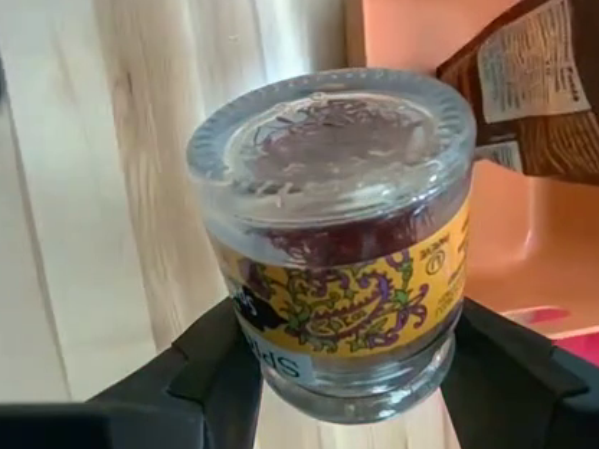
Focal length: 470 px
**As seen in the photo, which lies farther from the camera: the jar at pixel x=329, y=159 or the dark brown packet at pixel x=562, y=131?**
The dark brown packet

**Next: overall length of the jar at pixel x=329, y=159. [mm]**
61 mm

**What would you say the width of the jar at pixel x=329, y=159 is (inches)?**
1.4 in

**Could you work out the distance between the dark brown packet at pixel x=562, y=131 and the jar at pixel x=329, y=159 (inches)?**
6.0 in

